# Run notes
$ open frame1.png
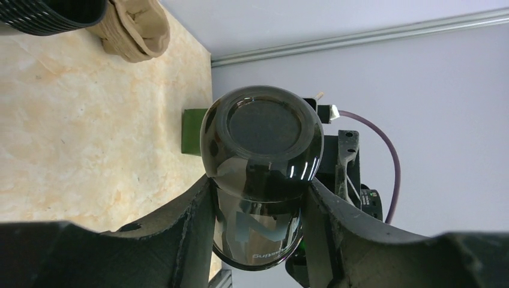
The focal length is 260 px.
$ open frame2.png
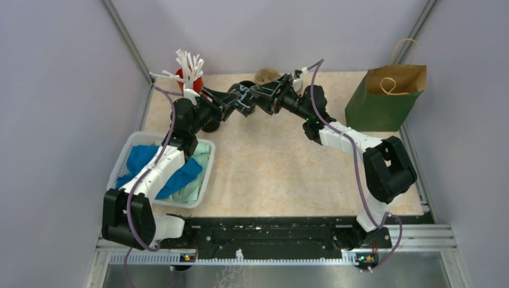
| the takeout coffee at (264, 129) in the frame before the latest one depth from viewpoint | 5 inches |
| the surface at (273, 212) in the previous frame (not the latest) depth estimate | 5 inches |
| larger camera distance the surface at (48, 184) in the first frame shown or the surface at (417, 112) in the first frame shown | the surface at (417, 112) in the first frame shown |
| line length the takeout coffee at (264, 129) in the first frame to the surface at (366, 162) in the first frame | 31 inches |
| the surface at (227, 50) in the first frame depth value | 35 inches |
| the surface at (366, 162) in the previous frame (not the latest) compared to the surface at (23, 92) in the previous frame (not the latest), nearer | the surface at (23, 92) in the previous frame (not the latest) |
